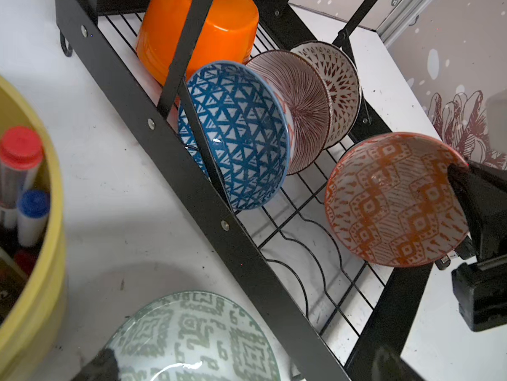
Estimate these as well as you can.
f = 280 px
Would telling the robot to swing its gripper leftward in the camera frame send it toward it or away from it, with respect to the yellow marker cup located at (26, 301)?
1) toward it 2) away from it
1) toward it

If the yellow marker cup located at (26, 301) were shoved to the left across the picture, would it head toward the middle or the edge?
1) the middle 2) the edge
2) the edge

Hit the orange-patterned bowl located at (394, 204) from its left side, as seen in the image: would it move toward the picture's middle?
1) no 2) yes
1) no

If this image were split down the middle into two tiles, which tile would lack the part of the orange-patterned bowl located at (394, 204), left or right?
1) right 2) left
2) left

